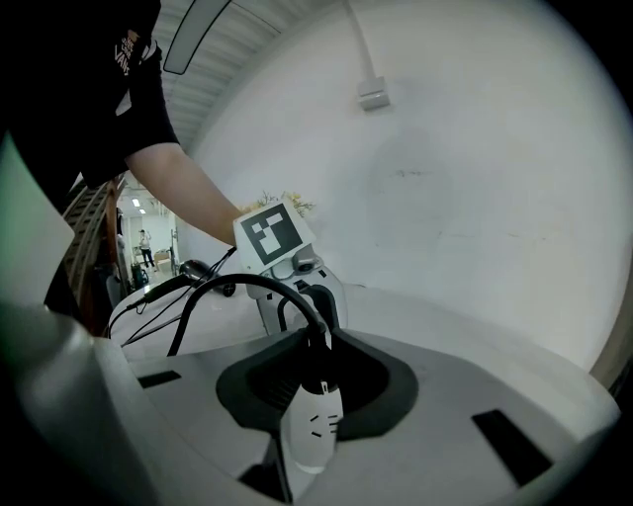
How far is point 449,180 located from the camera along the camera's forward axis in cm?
26.1

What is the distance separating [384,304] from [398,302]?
38mm

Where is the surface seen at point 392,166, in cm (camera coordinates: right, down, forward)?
(19.6, -22.8, 33.6)

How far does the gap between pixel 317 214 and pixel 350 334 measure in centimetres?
44.4

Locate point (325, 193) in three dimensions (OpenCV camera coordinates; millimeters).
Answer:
(27, -196, 467)

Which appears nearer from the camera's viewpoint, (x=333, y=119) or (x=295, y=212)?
(x=295, y=212)

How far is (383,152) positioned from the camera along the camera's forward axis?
0.342m

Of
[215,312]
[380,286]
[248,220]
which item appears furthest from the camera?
[380,286]

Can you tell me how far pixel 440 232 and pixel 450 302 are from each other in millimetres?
178

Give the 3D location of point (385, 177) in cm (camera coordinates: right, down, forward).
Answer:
(18.0, -20.2, 35.2)

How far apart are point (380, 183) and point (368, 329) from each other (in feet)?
1.175

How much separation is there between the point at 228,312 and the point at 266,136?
78.6 cm

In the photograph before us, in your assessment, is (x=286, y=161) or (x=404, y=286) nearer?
(x=404, y=286)

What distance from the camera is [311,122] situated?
0.456m

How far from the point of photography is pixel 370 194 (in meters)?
0.384

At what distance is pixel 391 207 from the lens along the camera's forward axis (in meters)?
0.356

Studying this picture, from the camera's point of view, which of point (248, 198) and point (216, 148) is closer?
point (248, 198)

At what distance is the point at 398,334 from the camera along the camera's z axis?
238 millimetres

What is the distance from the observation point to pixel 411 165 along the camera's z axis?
307 mm

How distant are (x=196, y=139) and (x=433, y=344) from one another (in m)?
3.301

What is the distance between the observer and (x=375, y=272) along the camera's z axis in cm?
40.4

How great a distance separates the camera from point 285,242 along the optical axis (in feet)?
0.533

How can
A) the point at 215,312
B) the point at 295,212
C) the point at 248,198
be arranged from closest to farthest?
the point at 295,212
the point at 215,312
the point at 248,198
